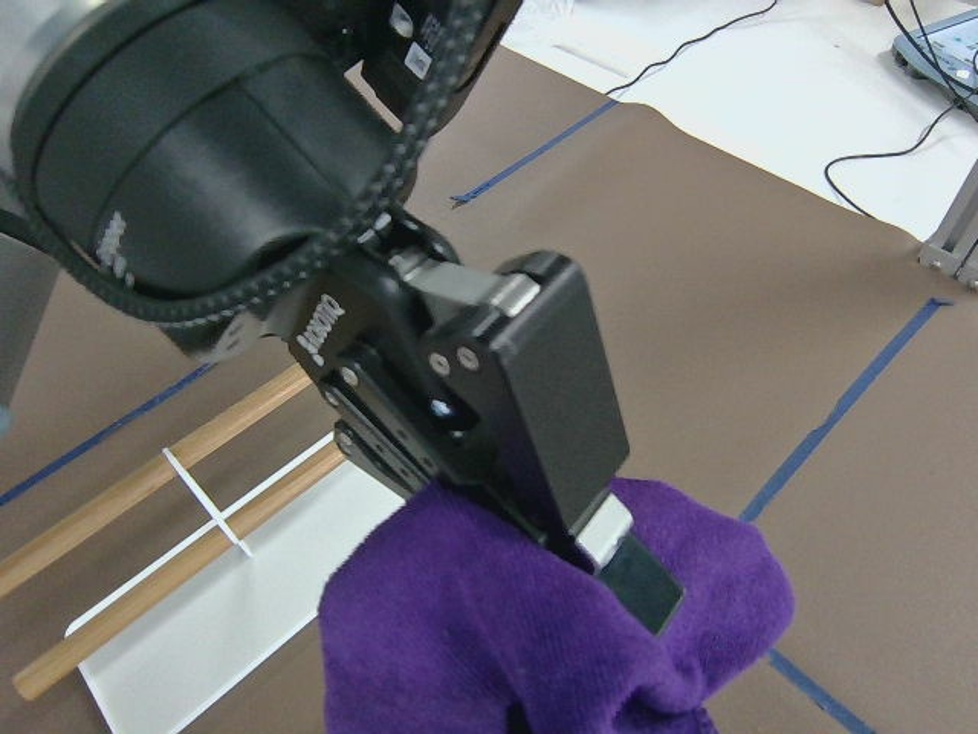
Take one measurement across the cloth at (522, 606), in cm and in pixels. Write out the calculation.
True size ≈ 10.9 cm
Edges: (320, 606), (793, 606)
Size in pixels = 793 − 320 = 473 px
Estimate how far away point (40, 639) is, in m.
0.47
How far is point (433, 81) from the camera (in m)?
0.13
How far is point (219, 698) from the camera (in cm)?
43.9
